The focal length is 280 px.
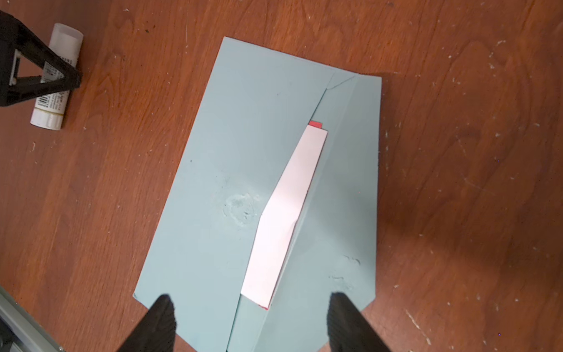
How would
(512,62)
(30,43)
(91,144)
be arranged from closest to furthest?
1. (512,62)
2. (30,43)
3. (91,144)

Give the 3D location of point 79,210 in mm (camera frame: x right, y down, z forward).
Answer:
(-201, 32, 262)

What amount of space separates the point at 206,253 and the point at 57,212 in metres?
0.18

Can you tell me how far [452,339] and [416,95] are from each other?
13.2 cm

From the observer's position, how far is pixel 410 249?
0.597 feet

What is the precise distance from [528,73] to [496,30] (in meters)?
0.03

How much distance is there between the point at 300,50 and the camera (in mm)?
201

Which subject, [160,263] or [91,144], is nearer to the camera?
[160,263]

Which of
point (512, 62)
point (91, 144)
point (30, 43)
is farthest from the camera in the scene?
point (91, 144)

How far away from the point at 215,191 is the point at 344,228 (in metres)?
0.10

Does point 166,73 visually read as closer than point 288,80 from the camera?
No

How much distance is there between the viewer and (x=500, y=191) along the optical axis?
0.557 ft

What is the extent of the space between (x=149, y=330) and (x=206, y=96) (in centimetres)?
17.8

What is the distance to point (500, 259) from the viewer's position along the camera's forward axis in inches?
6.71

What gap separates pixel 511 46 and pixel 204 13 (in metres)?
0.21

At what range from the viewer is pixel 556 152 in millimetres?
163

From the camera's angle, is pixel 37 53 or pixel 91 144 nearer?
pixel 37 53

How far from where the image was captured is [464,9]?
0.569 feet

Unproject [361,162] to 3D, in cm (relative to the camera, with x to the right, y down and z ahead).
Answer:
(5.0, -0.9, 18.7)

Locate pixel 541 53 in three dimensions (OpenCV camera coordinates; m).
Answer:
(0.139, -0.063, 0.164)

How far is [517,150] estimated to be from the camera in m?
0.17

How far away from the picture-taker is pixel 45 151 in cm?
27.8

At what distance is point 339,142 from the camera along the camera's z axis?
0.19 meters
